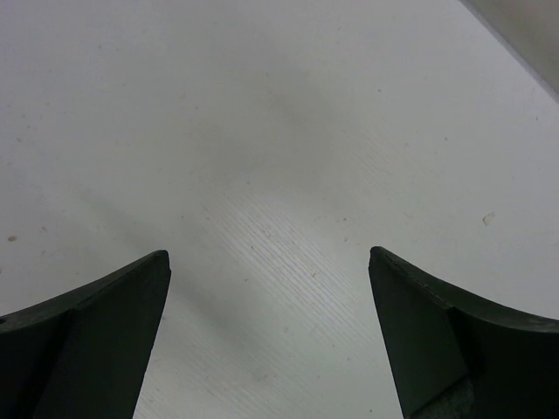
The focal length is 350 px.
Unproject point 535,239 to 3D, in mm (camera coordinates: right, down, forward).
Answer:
(273, 30, 366)

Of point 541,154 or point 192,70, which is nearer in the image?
point 192,70

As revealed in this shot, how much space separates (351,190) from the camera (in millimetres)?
327

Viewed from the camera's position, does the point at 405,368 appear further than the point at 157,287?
No

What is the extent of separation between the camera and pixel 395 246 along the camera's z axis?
12.92 inches

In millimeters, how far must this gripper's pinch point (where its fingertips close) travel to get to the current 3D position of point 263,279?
153

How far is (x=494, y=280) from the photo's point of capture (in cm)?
34.7

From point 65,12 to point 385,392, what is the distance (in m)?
0.435

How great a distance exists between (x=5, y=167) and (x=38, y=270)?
8.5 centimetres

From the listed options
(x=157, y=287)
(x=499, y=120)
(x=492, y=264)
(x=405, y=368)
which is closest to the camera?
(x=405, y=368)

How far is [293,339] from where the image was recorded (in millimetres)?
295

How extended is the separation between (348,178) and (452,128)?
135 mm

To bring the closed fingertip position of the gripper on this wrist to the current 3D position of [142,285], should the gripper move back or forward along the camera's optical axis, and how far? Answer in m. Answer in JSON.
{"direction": "back", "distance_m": 0.029}

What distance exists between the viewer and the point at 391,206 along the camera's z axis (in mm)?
333

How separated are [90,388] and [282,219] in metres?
0.230

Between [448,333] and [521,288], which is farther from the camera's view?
[521,288]

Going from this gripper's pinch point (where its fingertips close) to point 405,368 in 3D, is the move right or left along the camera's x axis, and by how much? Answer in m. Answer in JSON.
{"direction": "right", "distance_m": 0.044}

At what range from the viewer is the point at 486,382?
0.065 metres

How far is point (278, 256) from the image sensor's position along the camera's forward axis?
0.302 meters

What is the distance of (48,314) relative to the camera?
0.264 feet

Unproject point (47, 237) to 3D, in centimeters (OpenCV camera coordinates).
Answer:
(-18.2, 2.0, 26.6)

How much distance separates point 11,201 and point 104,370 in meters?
0.239

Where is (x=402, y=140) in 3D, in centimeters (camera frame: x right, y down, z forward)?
(12.2, -7.3, 34.7)

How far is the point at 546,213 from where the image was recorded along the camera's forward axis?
37.4 cm

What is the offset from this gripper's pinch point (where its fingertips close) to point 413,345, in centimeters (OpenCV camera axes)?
(4.4, 2.0, -4.9)

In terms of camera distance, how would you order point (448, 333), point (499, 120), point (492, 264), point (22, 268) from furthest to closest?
point (499, 120) > point (492, 264) > point (22, 268) > point (448, 333)

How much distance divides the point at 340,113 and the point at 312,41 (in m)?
0.079
